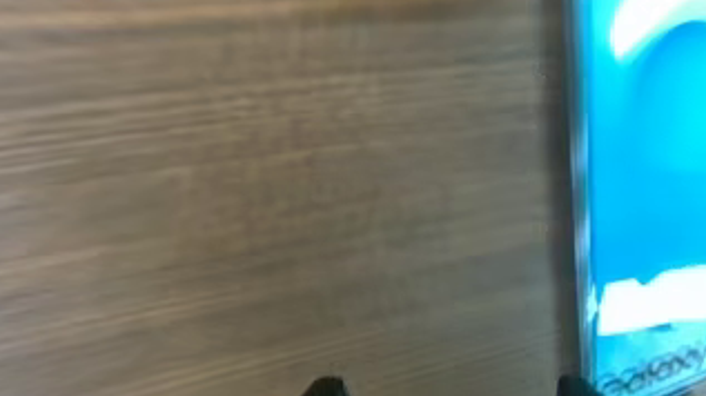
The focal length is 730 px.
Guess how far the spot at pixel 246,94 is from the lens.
15.7 centimetres

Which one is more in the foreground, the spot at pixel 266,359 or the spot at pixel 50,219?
the spot at pixel 50,219

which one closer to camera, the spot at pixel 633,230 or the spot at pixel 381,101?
the spot at pixel 381,101

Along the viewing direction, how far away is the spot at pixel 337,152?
16.8 centimetres

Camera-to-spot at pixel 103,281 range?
16.2 centimetres

